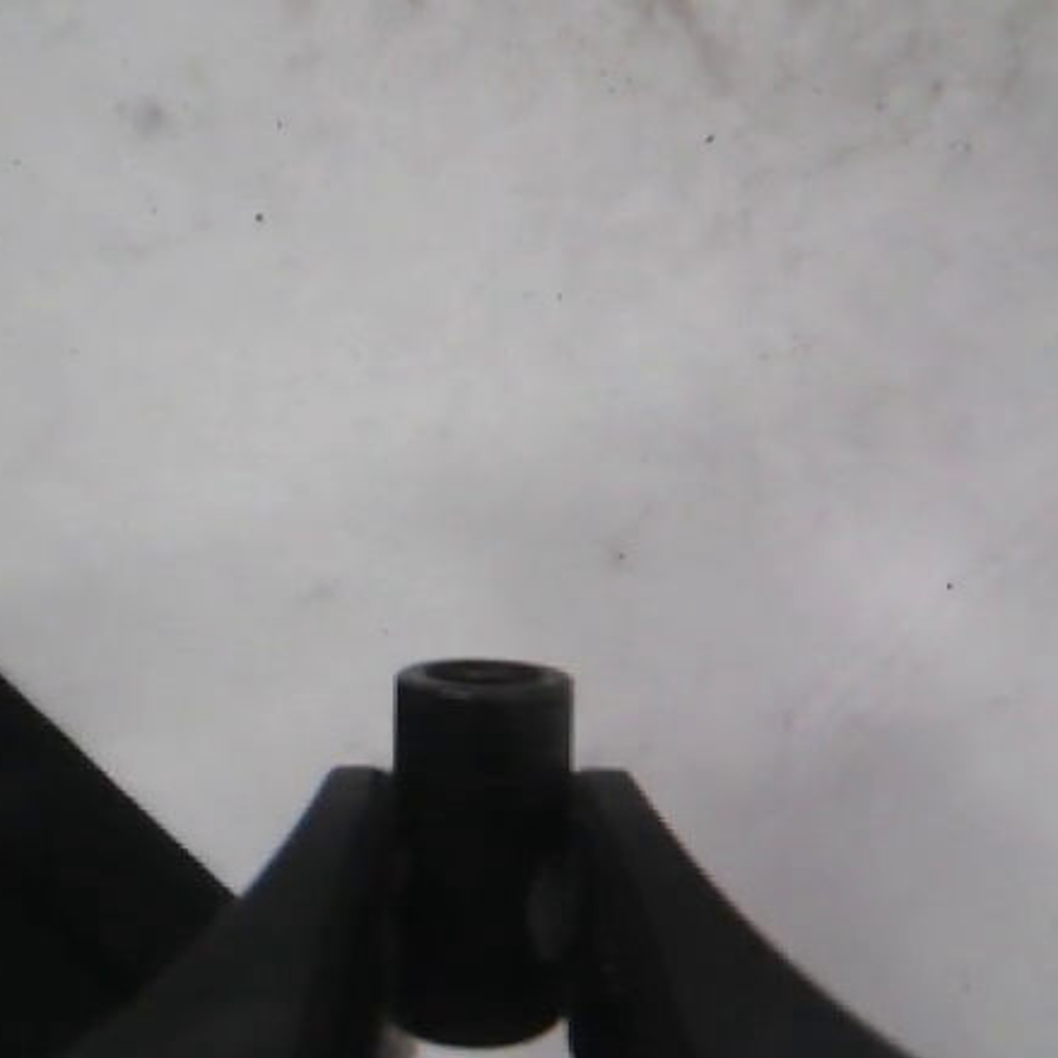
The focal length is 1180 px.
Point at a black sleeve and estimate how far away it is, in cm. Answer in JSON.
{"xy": [480, 880], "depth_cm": 10.9}
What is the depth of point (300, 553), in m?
0.29
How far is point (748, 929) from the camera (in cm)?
8.5
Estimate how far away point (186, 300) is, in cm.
28.5
